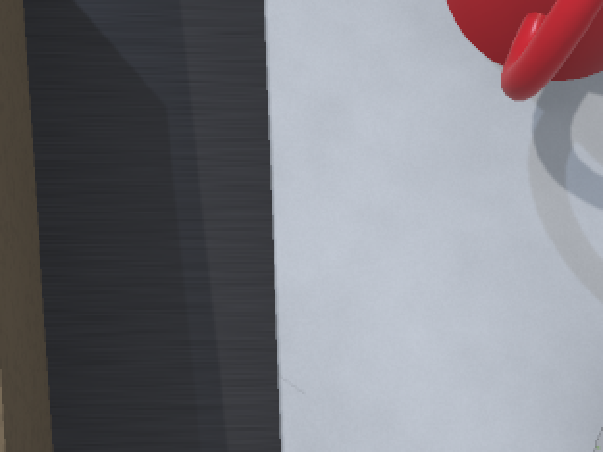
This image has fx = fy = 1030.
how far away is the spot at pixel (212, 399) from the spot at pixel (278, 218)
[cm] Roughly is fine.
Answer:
6 cm
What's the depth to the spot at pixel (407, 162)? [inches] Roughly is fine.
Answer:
13 in
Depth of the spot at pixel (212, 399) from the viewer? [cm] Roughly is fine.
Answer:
29 cm
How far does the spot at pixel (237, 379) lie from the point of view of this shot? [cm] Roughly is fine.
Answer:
29 cm
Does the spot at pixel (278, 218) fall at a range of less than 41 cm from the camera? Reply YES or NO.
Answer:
YES
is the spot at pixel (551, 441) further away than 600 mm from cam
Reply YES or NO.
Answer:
NO
